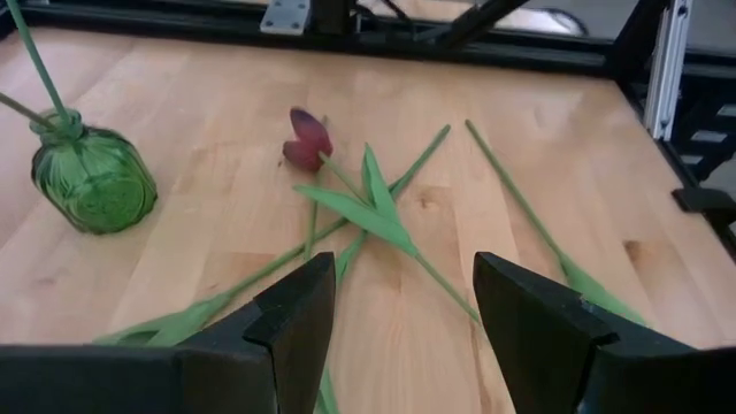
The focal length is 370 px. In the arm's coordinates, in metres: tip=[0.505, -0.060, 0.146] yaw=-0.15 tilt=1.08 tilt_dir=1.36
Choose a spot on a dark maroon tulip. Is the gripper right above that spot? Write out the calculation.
Dark maroon tulip: pixel (306, 143)
Going straight down, the gripper lands at: (365, 409)
Gap right in the picture ≈ -0.054 m
Gap up in the picture ≈ 0.188 m
Picture right, in the arm's axes = (cos(yaw), sin(yaw)) = (cos(-0.15), sin(-0.15)) = (0.989, -0.149)
Picture up, in the arm's axes = (-sin(yaw), cos(yaw)) = (0.149, 0.989)
Move = gap right × picture right + gap up × picture up = -0.054 × (0.989, -0.149) + 0.188 × (0.149, 0.989) = (-0.025, 0.194) m
New position = tip + move = (0.505, -0.060) + (-0.025, 0.194) = (0.480, 0.134) m
Distance to move = √((-0.025)² + 0.194²) = 0.196 m
Lined up (within 0.02 m)? 0.196 ≥ 0.02, so no
